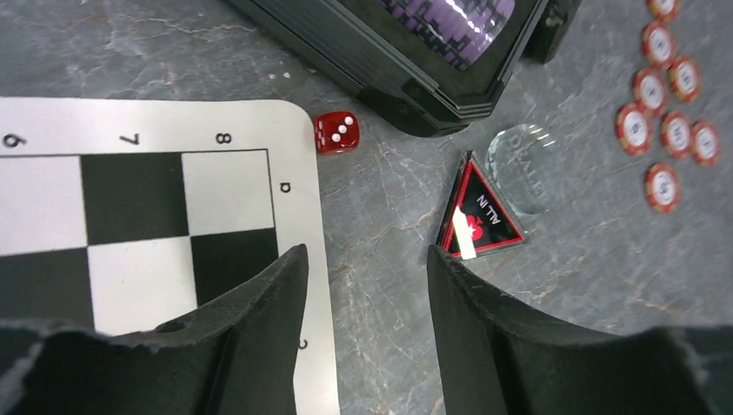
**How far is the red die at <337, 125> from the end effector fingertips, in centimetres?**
The gap between the jaw tips and the red die at <337, 125> is about 6.5 centimetres.

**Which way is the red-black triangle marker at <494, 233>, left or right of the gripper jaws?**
Aligning the TCP with the red-black triangle marker at <494, 233> requires a shift to the right.

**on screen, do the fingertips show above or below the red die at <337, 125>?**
The fingertips appear below the red die at <337, 125> in the camera image.

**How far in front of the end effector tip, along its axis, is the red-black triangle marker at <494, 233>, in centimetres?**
Depth-wise, along the approach, the red-black triangle marker at <494, 233> lies in front of the fingers by 4.7 centimetres.

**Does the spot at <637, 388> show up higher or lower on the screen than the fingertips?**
In the image, the spot at <637, 388> appears lower than the fingertips.

